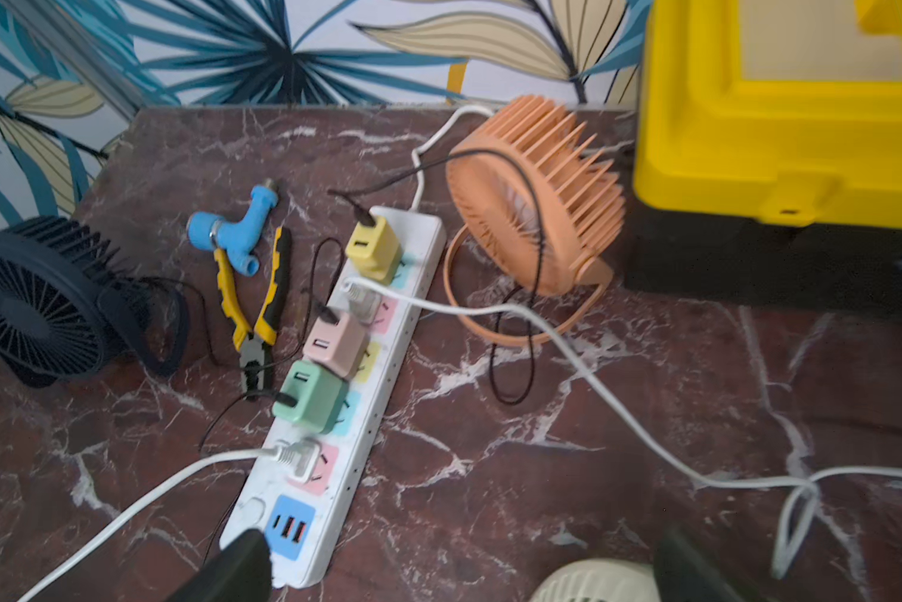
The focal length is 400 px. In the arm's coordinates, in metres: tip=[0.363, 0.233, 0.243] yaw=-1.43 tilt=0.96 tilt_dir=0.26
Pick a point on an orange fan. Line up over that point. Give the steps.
Orange fan: pixel (532, 197)
Where the gripper would land: (514, 548)
Error right in the image ~ 0.028 m
Error up in the image ~ 0.175 m
Image right, in the arm's axes = (cos(yaw), sin(yaw)) = (cos(-1.43), sin(-1.43)) = (0.140, -0.990)
Image up, in the arm's axes = (-sin(yaw), cos(yaw)) = (0.990, 0.140)
Move = error right * image right + error up * image up = 0.028 * (0.140, -0.990) + 0.175 * (0.990, 0.140) = (0.177, -0.003) m
Target = tip + move = (0.363, 0.233) + (0.177, -0.003) = (0.540, 0.230) m
Distance to move = sqrt(0.177**2 + (-0.003)**2) = 0.177 m
Already lined up (within 0.02 m)? 0.177 >= 0.02, so no
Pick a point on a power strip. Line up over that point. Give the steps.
Power strip: pixel (377, 401)
Where the gripper would land: (514, 548)
Error right in the image ~ -0.105 m
Error up in the image ~ 0.099 m
Image right, in the arm's axes = (cos(yaw), sin(yaw)) = (cos(-1.43), sin(-1.43)) = (0.140, -0.990)
Image up, in the arm's axes = (-sin(yaw), cos(yaw)) = (0.990, 0.140)
Move = error right * image right + error up * image up = -0.105 * (0.140, -0.990) + 0.099 * (0.990, 0.140) = (0.083, 0.118) m
Target = tip + move = (0.363, 0.233) + (0.083, 0.118) = (0.446, 0.351) m
Distance to move = sqrt(0.083**2 + 0.118**2) = 0.144 m
Already lined up (within 0.02 m)? 0.144 >= 0.02, so no
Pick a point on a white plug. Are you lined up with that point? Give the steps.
White plug: pixel (297, 457)
Where the gripper would land: (514, 548)
Error right in the image ~ -0.153 m
Error up in the image ~ 0.054 m
Image right, in the arm's axes = (cos(yaw), sin(yaw)) = (cos(-1.43), sin(-1.43)) = (0.140, -0.990)
Image up, in the arm's axes = (-sin(yaw), cos(yaw)) = (0.990, 0.140)
Move = error right * image right + error up * image up = -0.153 * (0.140, -0.990) + 0.054 * (0.990, 0.140) = (0.032, 0.159) m
Target = tip + move = (0.363, 0.233) + (0.032, 0.159) = (0.395, 0.392) m
Distance to move = sqrt(0.032**2 + 0.159**2) = 0.162 m
Lined up (within 0.02 m)? 0.162 >= 0.02, so no
